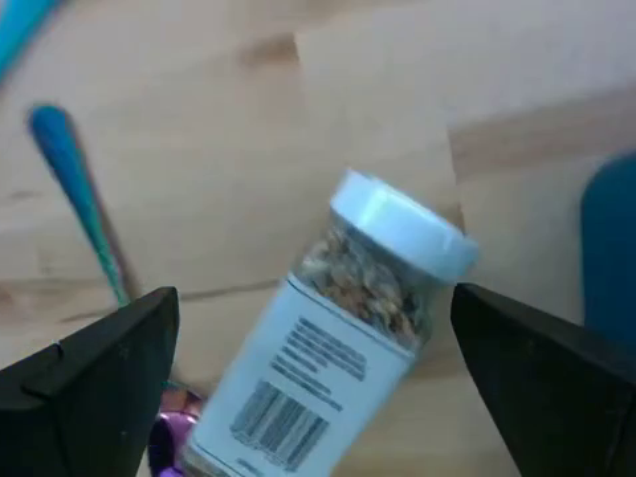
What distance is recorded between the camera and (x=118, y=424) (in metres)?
0.07

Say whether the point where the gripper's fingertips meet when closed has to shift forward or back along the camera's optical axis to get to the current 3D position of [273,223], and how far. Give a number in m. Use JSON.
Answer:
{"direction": "forward", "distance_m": 0.051}

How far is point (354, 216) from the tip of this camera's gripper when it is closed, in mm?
25

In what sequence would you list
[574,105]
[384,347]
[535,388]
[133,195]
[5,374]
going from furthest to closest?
[133,195] > [574,105] > [384,347] > [535,388] > [5,374]

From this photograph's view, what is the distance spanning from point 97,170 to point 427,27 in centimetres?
13.2

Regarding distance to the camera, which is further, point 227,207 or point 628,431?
point 227,207

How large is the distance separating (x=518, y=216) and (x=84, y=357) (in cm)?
13.7

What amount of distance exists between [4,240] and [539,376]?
19.9 cm

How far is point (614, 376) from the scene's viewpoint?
69 mm

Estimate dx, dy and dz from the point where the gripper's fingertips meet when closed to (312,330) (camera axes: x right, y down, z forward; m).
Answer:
(-0.004, 0.007, 0.009)

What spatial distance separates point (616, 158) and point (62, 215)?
0.20m

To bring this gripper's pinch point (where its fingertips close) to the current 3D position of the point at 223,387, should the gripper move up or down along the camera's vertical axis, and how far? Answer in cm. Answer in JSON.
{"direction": "down", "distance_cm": 2.7}

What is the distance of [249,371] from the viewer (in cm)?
12.5

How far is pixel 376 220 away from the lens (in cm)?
11.3

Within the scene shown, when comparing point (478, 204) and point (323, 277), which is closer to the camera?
point (323, 277)

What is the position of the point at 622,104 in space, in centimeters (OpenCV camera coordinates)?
(9.6, -4.3, 14.3)

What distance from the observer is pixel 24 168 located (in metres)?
0.17

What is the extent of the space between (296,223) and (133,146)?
0.07 m

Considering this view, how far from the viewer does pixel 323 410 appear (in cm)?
12.2

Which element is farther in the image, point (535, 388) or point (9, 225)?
point (9, 225)

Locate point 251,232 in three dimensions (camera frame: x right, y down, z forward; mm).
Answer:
(-25, -2, 162)

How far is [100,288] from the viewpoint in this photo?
0.565 feet

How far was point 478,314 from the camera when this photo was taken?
4.22 inches

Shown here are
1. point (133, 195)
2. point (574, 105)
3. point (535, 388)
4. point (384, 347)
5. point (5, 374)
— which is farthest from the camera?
point (133, 195)

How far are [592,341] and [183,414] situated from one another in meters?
0.14

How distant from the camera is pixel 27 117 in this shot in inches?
6.50

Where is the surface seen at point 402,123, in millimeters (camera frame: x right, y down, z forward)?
(29, -39, 151)
